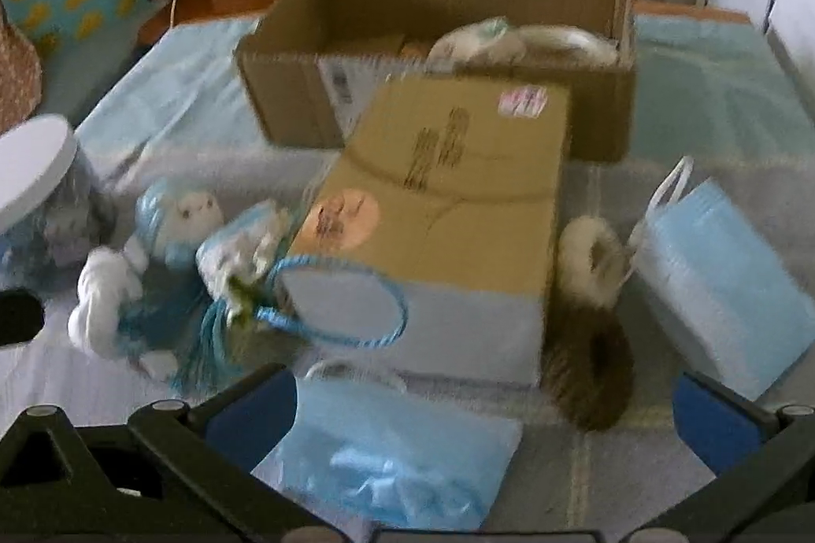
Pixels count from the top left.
1. Take the blue face mask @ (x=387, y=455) as the reference point: in the frame, is the jar up or down from it?
up
2. In the camera view, which way is the box @ (x=438, y=196) from the jar: left or right?
right
3. The blue face mask: which way does the jar have to move to get there, right or left?
right
4. Is the box @ (x=438, y=196) too broad to fit between fingers with a 200 mm opening?
no
5. Relative to the photo, should the box @ (x=438, y=196) be pushed down or up so it arrives at the blue face mask?
down
